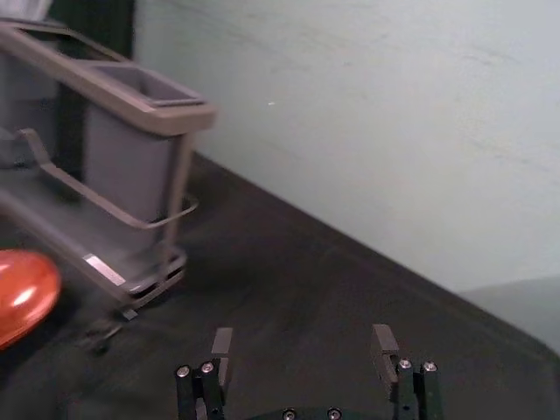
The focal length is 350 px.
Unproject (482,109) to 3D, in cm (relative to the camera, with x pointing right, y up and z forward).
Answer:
(36.7, 18.3, 61.7)

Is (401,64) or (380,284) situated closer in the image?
(380,284)

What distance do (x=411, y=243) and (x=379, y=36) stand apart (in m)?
0.434

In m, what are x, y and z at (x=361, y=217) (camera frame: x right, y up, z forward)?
(0.190, -0.015, 0.794)

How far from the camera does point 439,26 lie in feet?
1.965

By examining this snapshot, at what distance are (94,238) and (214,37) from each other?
639mm

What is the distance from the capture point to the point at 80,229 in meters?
0.308

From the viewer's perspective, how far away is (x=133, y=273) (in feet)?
0.911

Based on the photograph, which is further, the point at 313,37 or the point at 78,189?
the point at 313,37

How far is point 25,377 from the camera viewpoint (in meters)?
0.209

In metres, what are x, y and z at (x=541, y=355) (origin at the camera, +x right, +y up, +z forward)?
(0.312, -0.173, 0.408)

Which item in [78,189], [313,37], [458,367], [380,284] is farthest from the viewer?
[313,37]

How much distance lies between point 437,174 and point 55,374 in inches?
26.89

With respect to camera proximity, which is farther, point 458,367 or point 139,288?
point 458,367

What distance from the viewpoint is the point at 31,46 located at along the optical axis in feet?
0.729

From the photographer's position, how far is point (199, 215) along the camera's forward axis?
41.4 cm

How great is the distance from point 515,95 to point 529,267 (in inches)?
13.25

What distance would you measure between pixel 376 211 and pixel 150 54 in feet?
2.242

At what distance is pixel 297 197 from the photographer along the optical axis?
84.7cm

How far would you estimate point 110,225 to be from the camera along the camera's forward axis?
26.3 cm

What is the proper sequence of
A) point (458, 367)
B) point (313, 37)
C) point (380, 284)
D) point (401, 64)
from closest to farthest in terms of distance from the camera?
point (458, 367)
point (380, 284)
point (401, 64)
point (313, 37)

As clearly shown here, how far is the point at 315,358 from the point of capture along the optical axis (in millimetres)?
299

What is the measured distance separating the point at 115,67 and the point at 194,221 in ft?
0.664
